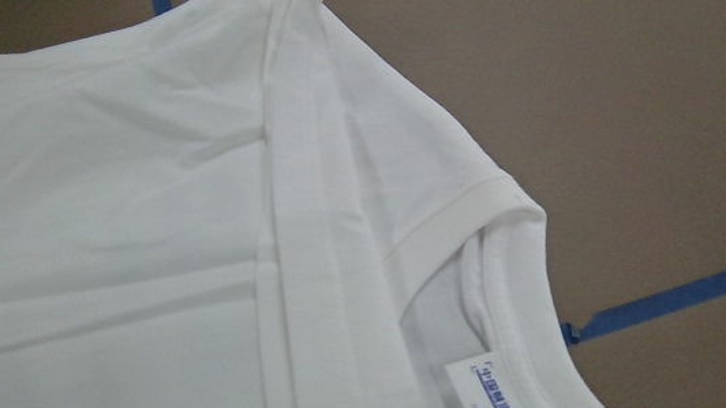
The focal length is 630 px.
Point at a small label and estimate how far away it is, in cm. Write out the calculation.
Location: (479, 378)
Endpoints: (462, 406), (509, 383)
Apparent span = √((509 - 462)² + (406 - 383)²) = 52 px
Actual span ≈ 2.0 cm
Distance from the camera = focal length · actual span / apparent span = 630 · 2.0 / 52 = 24.2 cm
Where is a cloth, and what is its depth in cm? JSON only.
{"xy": [240, 244], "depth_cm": 27.6}
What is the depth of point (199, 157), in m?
0.302
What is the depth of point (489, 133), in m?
0.310
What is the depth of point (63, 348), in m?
0.249
